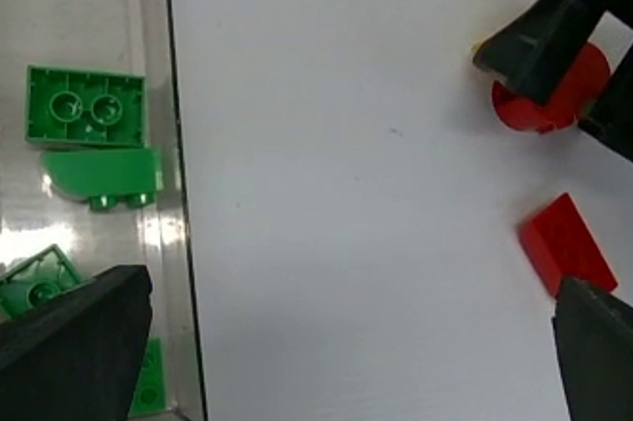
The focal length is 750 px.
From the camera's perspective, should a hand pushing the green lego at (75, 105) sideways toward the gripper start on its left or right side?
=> Left.
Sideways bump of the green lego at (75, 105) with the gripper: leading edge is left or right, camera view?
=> Left.
